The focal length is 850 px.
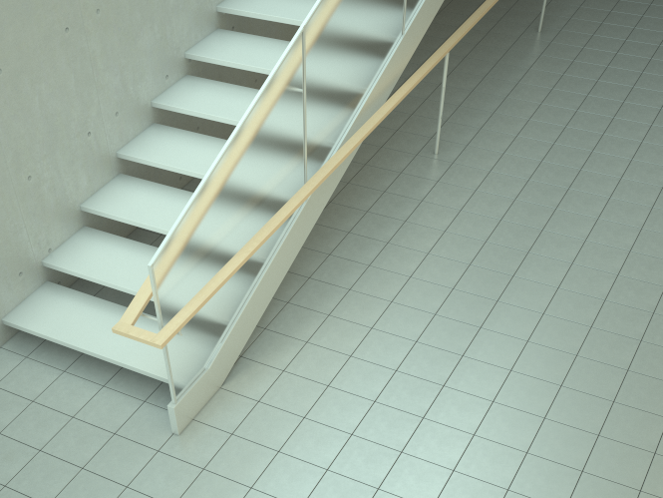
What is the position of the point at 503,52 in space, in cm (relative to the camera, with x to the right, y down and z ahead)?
(166, -179, 946)

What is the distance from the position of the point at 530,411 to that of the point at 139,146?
134 inches

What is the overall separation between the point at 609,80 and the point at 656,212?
7.31 ft

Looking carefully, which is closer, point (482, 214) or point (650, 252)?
point (650, 252)

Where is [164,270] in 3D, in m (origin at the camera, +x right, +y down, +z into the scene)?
(-0.87, 0.11, 4.54)

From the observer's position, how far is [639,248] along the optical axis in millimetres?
6633

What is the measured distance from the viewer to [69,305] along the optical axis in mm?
5800

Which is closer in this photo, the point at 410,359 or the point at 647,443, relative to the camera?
the point at 647,443

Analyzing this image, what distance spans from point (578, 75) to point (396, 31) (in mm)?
2992

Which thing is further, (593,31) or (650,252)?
(593,31)

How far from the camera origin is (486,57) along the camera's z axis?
9375 mm

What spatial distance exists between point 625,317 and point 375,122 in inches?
84.2

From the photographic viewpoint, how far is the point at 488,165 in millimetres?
7650

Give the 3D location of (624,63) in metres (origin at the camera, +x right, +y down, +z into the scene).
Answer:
(2.75, -1.62, 9.20)

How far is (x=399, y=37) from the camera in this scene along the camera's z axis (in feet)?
22.1

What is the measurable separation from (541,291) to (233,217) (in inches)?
92.2

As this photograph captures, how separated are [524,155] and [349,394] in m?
3.28

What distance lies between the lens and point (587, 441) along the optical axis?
196 inches

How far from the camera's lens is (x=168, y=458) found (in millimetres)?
4843

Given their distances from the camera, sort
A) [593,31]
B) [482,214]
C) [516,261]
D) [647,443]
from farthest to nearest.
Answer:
[593,31] > [482,214] > [516,261] > [647,443]

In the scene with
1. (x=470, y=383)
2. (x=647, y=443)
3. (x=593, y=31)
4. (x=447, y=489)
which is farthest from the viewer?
(x=593, y=31)

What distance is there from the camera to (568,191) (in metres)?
7.30

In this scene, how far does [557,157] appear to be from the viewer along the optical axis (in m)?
7.74
